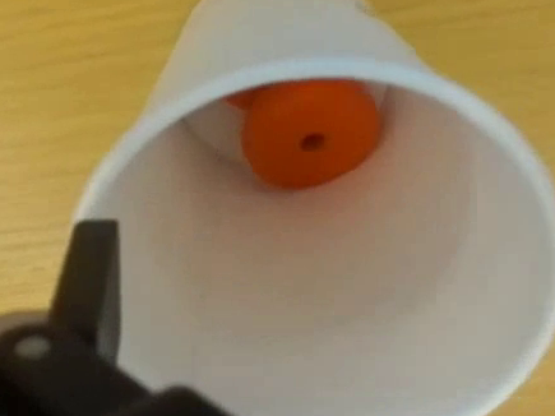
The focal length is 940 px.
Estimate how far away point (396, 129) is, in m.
0.250
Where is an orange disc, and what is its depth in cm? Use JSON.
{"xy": [314, 129], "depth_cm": 24.8}
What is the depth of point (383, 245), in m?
0.229
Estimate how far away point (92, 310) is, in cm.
12.7
